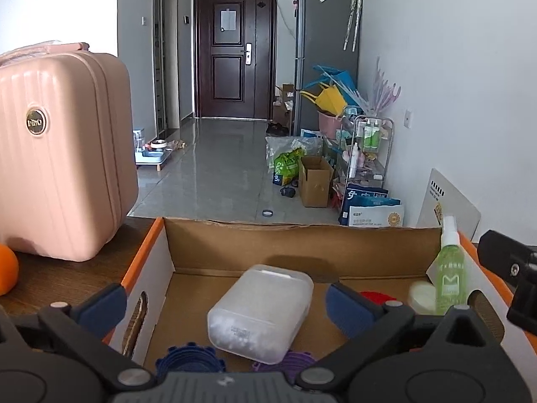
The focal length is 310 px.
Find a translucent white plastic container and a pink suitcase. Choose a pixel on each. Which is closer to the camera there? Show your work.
Translucent white plastic container: at (262, 319), depth ≈ 23.1 cm
Pink suitcase: at (31, 176), depth ≈ 27.7 cm
Depths: 23.1 < 27.7
Closer: translucent white plastic container
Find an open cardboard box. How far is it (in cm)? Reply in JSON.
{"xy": [296, 228], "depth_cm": 29.8}
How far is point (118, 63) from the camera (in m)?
0.329
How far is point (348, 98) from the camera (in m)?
2.087
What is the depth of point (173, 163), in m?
2.859
